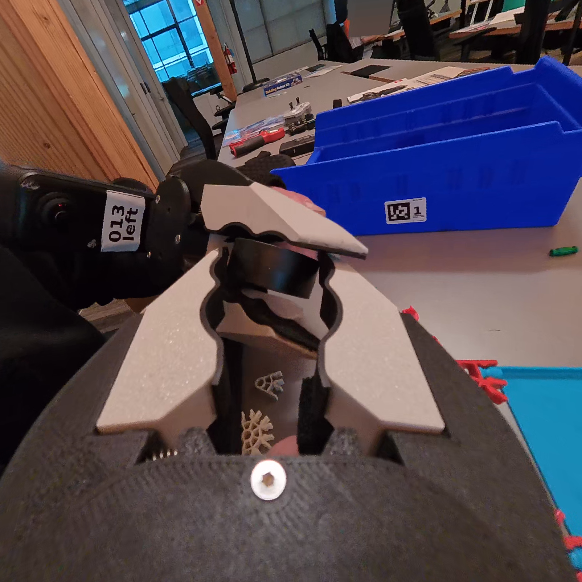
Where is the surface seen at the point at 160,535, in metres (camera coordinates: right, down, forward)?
(-0.020, 0.036, 0.044)

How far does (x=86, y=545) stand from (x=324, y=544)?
0.113 feet

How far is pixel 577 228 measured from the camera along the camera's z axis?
0.285 metres

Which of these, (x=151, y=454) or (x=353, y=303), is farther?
(x=353, y=303)

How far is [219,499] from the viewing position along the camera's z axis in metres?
0.048

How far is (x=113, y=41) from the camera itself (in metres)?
3.644

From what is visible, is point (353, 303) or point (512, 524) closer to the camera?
point (512, 524)

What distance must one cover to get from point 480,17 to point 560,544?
3.480 metres

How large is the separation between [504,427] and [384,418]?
2.5cm

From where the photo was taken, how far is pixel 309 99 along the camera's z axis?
1.114m

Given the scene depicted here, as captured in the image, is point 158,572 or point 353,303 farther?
point 353,303

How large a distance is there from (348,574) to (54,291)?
36.7 centimetres

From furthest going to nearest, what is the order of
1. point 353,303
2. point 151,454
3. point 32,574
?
1. point 353,303
2. point 151,454
3. point 32,574

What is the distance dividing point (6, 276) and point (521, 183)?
1.475 ft

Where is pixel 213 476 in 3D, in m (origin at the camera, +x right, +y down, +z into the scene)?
(-0.013, 0.031, 0.050)

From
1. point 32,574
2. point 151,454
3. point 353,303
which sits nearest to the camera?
point 32,574

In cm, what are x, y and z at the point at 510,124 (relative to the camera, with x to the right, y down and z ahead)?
(28.3, -21.9, 39.1)

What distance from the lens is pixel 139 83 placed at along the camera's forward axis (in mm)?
4126

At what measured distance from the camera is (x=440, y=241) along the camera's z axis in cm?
32.0

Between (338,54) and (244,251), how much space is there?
4621mm

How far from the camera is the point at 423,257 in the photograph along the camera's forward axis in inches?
12.20

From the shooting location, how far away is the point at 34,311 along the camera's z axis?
23.9cm

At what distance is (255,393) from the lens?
0.799 feet
